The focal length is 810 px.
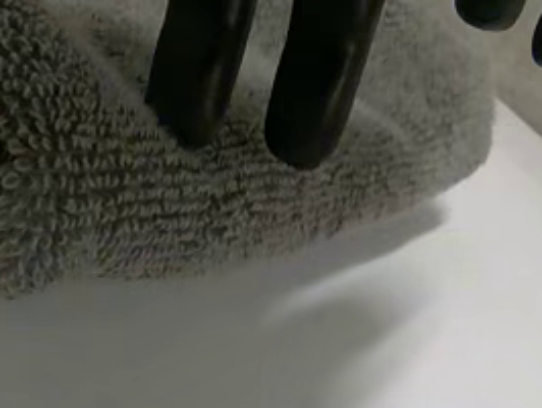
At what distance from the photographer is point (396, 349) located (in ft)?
0.96

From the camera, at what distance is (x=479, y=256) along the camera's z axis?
15.38 inches

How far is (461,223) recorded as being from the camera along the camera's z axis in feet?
1.34

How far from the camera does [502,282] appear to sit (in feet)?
1.26

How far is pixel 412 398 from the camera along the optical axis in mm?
279

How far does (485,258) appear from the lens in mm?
393
